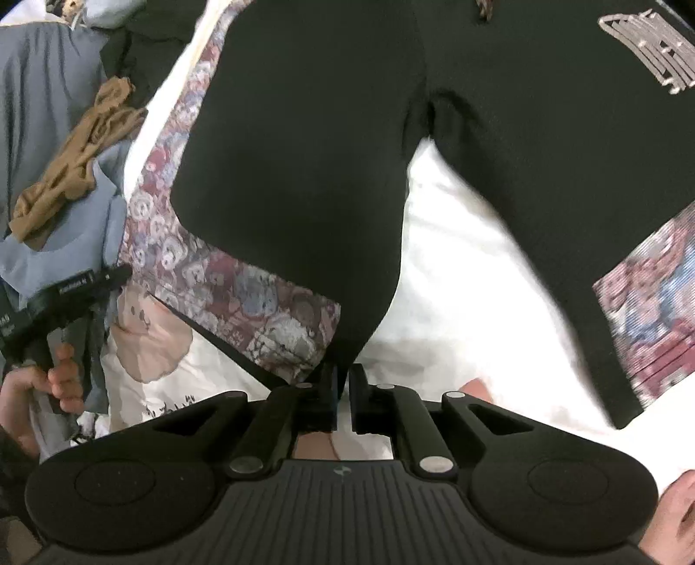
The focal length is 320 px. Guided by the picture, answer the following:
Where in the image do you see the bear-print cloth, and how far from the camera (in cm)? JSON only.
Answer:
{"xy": [243, 296], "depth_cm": 21.8}

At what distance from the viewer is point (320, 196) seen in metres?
0.19

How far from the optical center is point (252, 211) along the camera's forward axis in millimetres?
218

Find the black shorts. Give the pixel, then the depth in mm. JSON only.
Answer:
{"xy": [304, 174], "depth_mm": 196}

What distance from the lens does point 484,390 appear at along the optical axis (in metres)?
0.15

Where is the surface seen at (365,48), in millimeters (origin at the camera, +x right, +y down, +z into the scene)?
(13, -176, 179)

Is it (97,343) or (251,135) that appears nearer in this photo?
(251,135)

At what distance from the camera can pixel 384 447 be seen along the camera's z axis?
0.16 meters

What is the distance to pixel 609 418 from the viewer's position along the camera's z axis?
10.8 cm

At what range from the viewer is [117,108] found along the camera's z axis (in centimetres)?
33.9

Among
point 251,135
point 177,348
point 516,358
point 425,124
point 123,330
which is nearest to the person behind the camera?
point 516,358

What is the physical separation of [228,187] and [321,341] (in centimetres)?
14.5

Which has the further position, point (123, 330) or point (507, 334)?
point (123, 330)

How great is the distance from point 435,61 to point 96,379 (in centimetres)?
50.8

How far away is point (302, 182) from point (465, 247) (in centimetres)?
11.0

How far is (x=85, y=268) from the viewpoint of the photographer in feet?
1.02

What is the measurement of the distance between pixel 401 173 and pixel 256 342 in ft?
0.46

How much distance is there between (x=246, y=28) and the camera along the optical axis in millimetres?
245

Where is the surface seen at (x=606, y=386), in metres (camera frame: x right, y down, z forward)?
(0.121, 0.042, 0.110)
